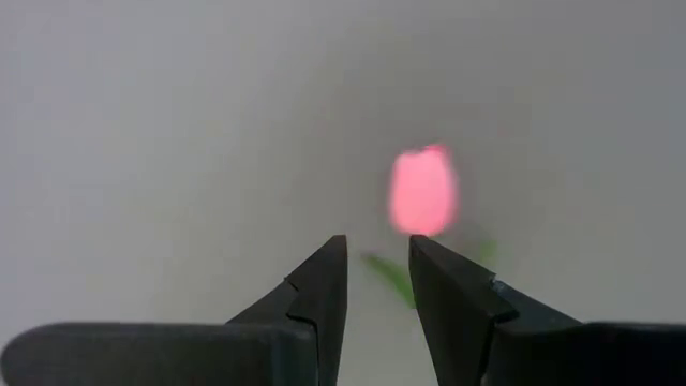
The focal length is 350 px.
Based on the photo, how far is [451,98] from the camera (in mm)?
174

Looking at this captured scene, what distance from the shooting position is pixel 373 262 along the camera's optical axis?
0.669 feet

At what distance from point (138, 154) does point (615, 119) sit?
249 mm

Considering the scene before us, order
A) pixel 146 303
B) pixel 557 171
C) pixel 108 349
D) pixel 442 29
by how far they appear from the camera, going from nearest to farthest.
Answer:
pixel 108 349 → pixel 442 29 → pixel 557 171 → pixel 146 303

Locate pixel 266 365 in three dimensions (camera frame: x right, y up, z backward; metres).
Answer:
(-0.008, -0.018, -0.037)

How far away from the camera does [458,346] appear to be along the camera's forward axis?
0.07 meters

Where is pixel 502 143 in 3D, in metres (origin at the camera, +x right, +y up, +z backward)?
(0.082, 0.028, -0.181)

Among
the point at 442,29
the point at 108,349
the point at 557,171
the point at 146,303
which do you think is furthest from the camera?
the point at 146,303

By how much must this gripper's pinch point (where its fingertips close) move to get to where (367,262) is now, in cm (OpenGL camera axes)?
(0.2, -1.9, -9.5)

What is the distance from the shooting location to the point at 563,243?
0.20 meters

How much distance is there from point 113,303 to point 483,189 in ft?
0.76

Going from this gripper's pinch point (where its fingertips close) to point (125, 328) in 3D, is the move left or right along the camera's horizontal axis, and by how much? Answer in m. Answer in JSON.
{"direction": "left", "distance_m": 0.034}

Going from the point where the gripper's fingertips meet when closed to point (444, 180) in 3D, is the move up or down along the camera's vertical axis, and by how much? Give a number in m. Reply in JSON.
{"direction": "up", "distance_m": 0.028}

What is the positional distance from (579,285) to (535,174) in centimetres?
8.1

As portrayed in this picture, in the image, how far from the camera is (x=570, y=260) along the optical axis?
0.20 metres

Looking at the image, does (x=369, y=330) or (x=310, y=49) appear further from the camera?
(x=369, y=330)

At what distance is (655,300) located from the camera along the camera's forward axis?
0.21 meters

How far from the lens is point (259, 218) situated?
196mm

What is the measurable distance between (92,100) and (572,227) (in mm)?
267

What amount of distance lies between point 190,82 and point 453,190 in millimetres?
147

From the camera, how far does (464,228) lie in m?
0.20

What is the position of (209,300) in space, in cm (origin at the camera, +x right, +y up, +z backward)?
(-8.4, -6.4, -21.4)

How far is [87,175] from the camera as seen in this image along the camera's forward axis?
187mm

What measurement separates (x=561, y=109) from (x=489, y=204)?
0.195 ft

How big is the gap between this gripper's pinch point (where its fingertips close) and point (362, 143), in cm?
8.6

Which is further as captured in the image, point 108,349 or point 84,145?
point 84,145
